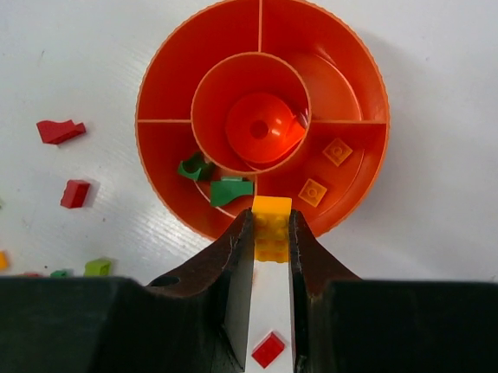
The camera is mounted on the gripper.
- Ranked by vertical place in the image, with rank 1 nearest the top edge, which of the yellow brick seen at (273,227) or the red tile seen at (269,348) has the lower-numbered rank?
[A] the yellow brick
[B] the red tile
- [A]
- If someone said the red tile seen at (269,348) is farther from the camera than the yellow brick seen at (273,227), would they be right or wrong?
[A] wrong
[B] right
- [B]
